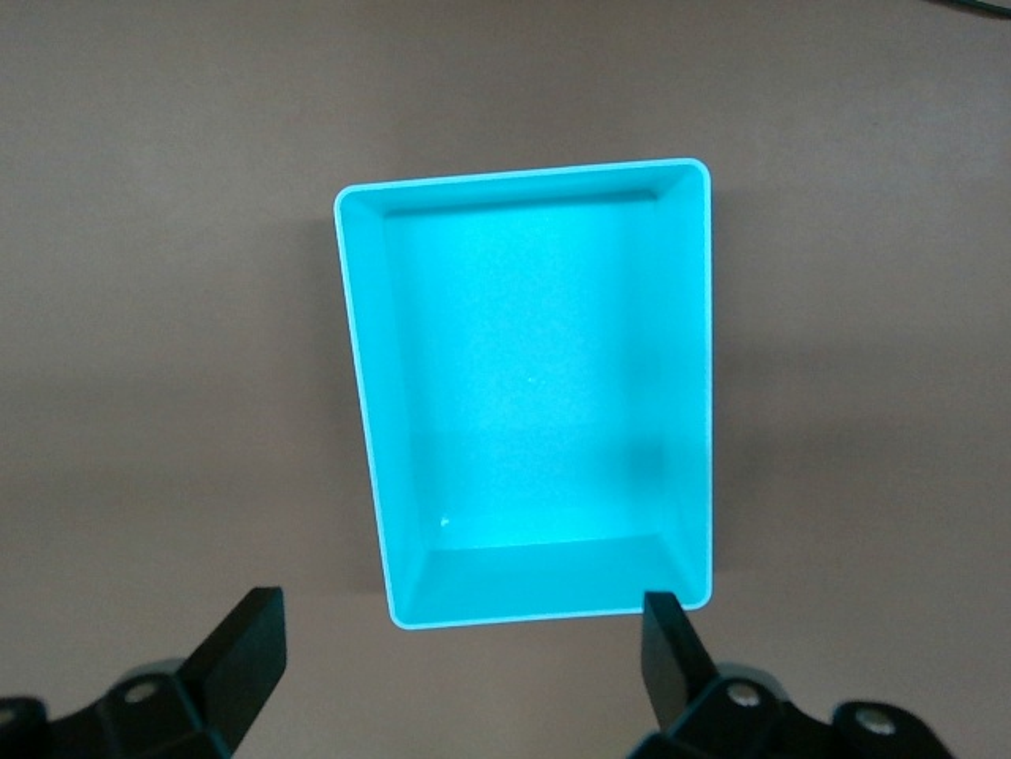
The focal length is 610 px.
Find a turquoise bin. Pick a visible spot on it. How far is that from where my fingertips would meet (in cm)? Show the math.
Where the fingertips would meet: pixel (469, 604), depth ≈ 16.4 cm
Turquoise bin: pixel (531, 307), depth ≈ 44.1 cm
Forward = object depth − fingertip depth = 44.1 − 16.4 = 27.7 cm
Right of the fingertips ≈ 2.7 cm
Down from the fingertips ≈ -11.3 cm
Distance = √(forward² + right² + down²) = √(27.7² + 2.7² + (-11.3)²) = 30.0 cm
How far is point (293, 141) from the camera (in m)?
0.417
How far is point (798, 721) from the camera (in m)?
0.104
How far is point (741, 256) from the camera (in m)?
0.433
